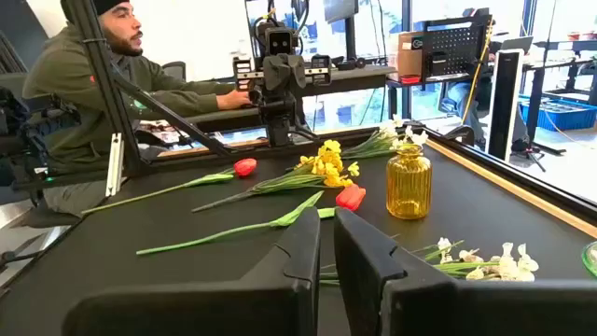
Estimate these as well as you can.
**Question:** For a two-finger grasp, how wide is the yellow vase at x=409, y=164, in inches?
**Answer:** About 2.3 in.

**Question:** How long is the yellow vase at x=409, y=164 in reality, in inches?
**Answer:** About 4.1 in.

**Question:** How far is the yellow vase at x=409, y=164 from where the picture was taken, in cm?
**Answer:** About 40.6 cm.

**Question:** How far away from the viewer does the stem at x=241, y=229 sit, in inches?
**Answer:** About 17.4 in.

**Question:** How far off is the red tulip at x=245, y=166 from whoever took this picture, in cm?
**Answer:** About 64.4 cm.

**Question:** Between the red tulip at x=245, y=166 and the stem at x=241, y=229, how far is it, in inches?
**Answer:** About 8.8 in.

